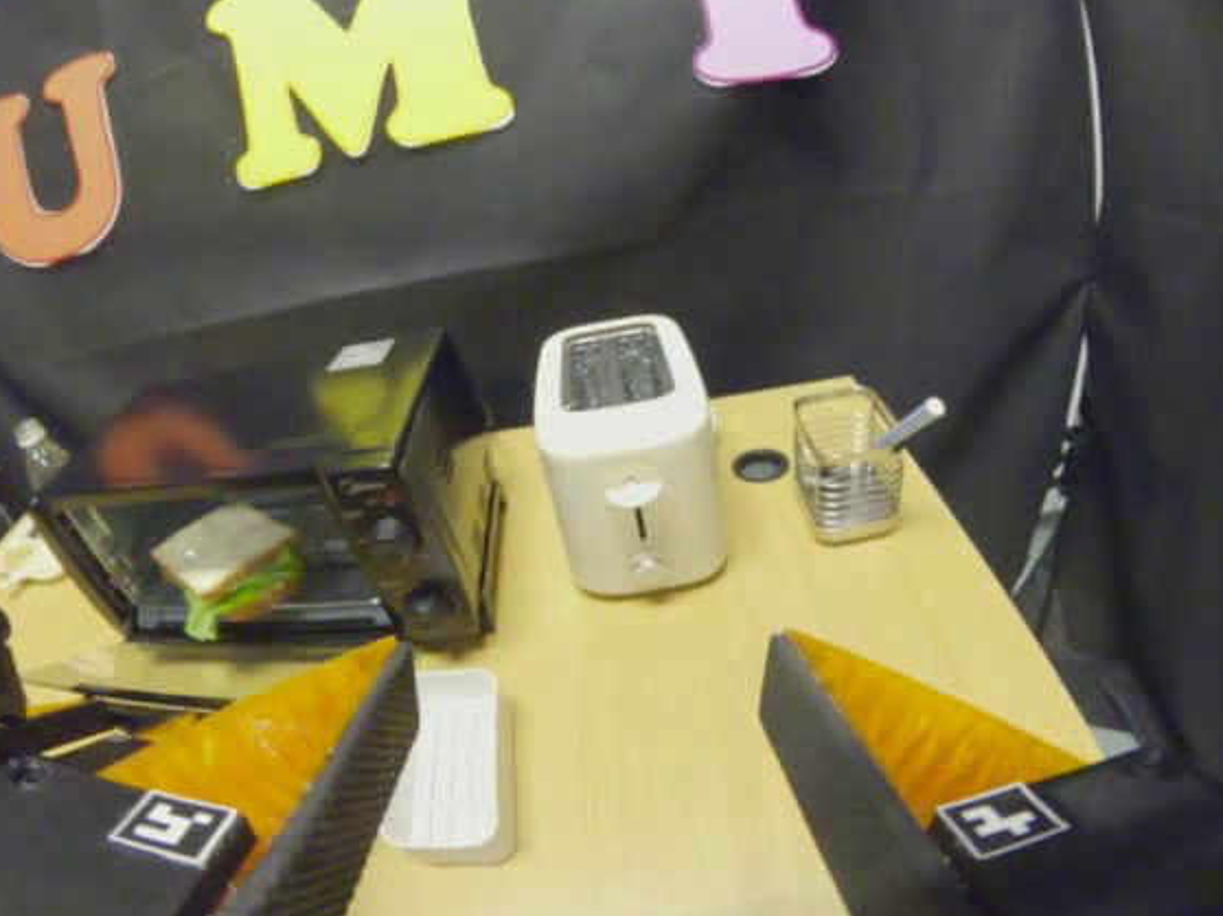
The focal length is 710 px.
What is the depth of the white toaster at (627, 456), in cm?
47.5
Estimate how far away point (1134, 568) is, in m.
0.713
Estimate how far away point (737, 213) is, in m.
0.774
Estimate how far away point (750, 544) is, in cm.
53.5
